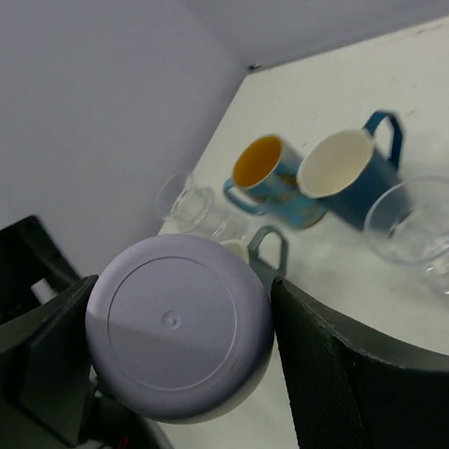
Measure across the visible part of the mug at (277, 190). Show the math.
Physical size ≈ 13.4 cm
Edge pixels: (241, 154), (311, 224)
Size in pixels = √((311 - 241)² + (224 - 154)²) = 99 px
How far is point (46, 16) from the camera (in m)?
0.695
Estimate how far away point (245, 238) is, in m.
0.603
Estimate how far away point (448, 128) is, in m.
0.419
